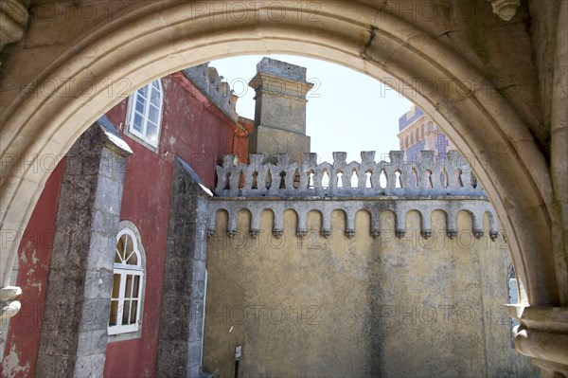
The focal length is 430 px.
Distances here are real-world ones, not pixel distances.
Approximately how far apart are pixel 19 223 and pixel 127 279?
434 cm

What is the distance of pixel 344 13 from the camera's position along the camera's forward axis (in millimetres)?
2189

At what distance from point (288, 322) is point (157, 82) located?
4.98 meters

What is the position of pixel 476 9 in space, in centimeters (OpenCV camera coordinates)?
(93, -86, 208)

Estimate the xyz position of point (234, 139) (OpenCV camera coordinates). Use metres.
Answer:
(-1.25, -1.24, 10.91)

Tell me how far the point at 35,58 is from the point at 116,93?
50 cm

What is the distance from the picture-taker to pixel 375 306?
8.00m

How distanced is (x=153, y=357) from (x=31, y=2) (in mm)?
6021

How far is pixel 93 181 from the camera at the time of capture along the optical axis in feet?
17.2

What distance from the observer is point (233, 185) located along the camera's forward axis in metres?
9.09

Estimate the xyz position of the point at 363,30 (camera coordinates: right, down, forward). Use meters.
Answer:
(0.40, -0.80, 2.19)

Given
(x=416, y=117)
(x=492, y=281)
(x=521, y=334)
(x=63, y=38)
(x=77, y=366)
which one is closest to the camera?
(x=521, y=334)

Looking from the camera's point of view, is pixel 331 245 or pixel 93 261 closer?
pixel 93 261

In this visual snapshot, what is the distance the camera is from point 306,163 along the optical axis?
8.98 meters

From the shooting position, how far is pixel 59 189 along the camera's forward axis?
17.4ft

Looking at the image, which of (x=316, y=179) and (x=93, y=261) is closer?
(x=93, y=261)

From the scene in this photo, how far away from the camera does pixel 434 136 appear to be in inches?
991

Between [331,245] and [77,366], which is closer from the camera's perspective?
[77,366]

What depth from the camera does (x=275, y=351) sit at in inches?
317

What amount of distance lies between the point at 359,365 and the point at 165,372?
3.38 m

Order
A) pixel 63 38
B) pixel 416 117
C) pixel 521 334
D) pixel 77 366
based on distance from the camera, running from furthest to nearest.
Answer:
pixel 416 117
pixel 77 366
pixel 63 38
pixel 521 334

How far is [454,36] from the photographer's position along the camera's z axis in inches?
81.0

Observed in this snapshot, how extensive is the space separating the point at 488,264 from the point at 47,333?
707cm
